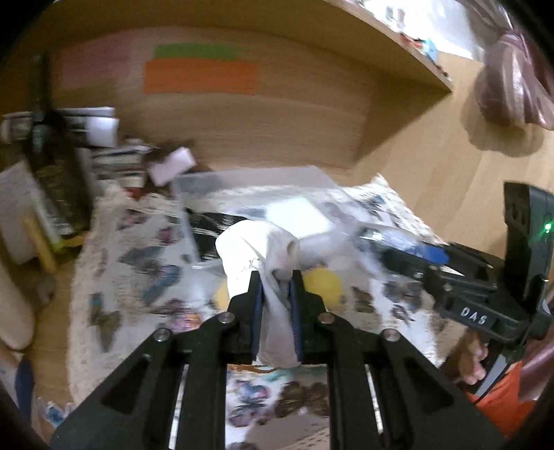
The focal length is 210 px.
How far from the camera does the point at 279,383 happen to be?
6.25 inches

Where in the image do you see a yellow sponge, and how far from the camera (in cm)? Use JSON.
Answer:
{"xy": [321, 283], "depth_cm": 21.3}

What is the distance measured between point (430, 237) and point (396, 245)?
303mm

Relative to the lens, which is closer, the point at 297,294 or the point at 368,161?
the point at 297,294

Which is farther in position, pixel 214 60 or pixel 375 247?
pixel 214 60

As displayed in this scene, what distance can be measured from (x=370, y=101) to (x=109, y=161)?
57.4cm

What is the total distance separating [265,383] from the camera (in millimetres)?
157

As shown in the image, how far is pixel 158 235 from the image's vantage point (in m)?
0.274

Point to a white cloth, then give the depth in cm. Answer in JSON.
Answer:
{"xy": [258, 249], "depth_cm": 11.1}

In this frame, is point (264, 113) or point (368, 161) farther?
point (368, 161)

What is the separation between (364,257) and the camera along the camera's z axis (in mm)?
170

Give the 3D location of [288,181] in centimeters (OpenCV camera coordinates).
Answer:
(2.0, -7.9, 38.0)

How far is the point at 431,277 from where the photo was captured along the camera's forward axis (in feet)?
0.384

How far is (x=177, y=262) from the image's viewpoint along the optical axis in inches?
10.05

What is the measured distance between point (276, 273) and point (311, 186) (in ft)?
1.043

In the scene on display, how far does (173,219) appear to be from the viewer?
0.300 metres

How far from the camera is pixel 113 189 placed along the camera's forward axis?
0.215 metres

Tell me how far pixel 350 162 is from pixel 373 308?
426 millimetres

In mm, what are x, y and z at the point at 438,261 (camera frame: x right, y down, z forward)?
(151, 34, 155)
